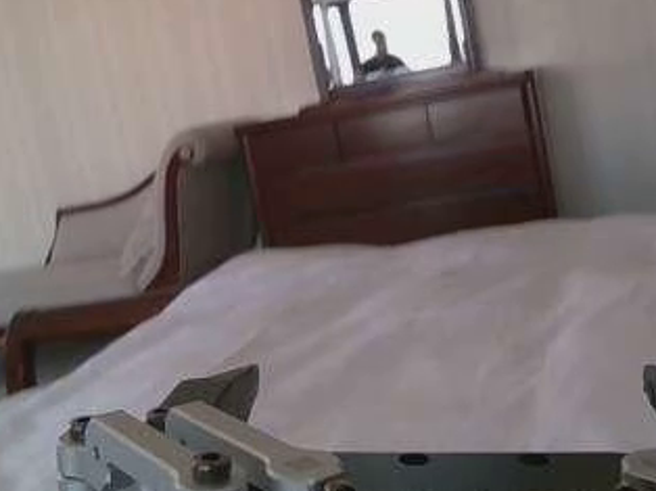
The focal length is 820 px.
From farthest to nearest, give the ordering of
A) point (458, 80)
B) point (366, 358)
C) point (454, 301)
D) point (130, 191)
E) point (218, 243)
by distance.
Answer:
1. point (130, 191)
2. point (218, 243)
3. point (458, 80)
4. point (454, 301)
5. point (366, 358)

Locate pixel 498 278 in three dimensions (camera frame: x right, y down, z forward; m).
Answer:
(0.226, 0.044, 1.072)

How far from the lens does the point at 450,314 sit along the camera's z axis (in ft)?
3.17

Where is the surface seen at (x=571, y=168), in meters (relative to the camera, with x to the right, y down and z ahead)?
(0.975, -0.309, 3.185)

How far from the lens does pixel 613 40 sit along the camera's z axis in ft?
9.94

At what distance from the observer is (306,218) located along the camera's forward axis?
121.56 inches

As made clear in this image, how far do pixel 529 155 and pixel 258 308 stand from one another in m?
1.84

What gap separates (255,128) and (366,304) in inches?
82.32

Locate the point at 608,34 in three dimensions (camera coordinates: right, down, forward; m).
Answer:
(1.086, -0.817, 3.030)

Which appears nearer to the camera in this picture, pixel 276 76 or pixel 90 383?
pixel 90 383

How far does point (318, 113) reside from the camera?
2985 millimetres

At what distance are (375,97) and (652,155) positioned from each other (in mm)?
1122

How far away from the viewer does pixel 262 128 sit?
3.07 m

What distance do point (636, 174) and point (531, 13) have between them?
2.485 feet

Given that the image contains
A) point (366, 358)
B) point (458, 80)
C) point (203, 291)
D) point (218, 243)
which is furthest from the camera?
point (218, 243)

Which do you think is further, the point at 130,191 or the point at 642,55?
the point at 130,191

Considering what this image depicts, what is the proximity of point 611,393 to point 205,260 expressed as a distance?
102.88 inches

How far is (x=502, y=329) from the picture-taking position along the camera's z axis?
883mm

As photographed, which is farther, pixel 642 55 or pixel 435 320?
pixel 642 55

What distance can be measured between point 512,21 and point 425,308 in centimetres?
240.6

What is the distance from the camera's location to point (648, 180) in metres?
3.10

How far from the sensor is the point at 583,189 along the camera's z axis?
319.0cm

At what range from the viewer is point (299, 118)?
9.877 ft
